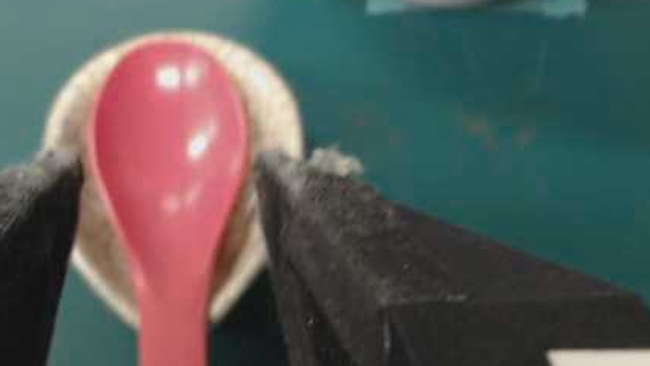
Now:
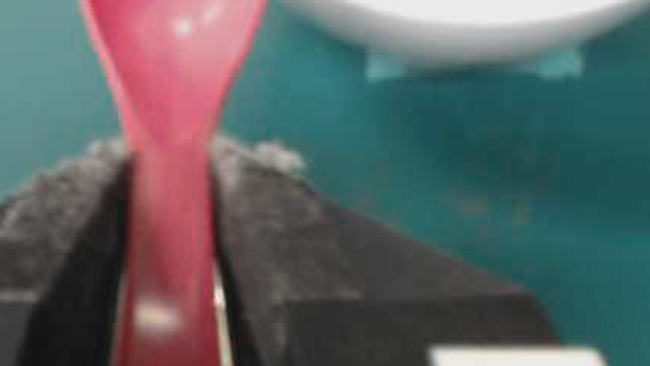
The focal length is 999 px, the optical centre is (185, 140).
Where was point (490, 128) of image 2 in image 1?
[491, 57]
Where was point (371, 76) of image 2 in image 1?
[370, 10]
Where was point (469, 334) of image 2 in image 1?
on the gripper
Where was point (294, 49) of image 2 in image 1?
out of view
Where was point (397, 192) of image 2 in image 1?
[397, 112]
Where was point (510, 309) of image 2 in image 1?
on the gripper
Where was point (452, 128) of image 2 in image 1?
[453, 56]
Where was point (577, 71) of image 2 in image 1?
[577, 9]
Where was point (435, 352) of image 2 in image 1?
on the gripper
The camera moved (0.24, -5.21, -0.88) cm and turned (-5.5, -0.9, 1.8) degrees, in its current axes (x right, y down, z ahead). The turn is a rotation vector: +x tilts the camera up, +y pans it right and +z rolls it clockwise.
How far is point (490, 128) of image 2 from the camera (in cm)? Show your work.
Match in image 1: (491, 57)
Lens distortion: small
With the camera's turn undone = (491, 57) rotated by (5.5, 0.9, -1.8) degrees = (508, -51)
Shift in y = -51 - 128 = -179 px
Pixels from centre = -51 - 140 = -191 px
Depth = (focal length * move down - pixels from centre * move ahead) / shift = (999 * (-5.21) - (-191) * (-0.88)) / (-179) = (-5204.79 - 168.08) / (-179) = -5372.87 / (-179) = 30.0 cm
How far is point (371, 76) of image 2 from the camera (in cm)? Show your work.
Match in image 1: (370, 10)
Lens distortion: small
With the camera's turn undone = (370, 10) rotated by (5.5, 0.9, -1.8) degrees = (384, -96)
Shift in y = -96 - 76 = -172 px
Pixels from centre = -96 - 140 = -236 px
Depth = (focal length * move down - pixels from centre * move ahead) / shift = (999 * (-5.21) - (-236) * (-0.88)) / (-172) = (-5204.79 - 207.68) / (-172) = -5412.47 / (-172) = 31.5 cm
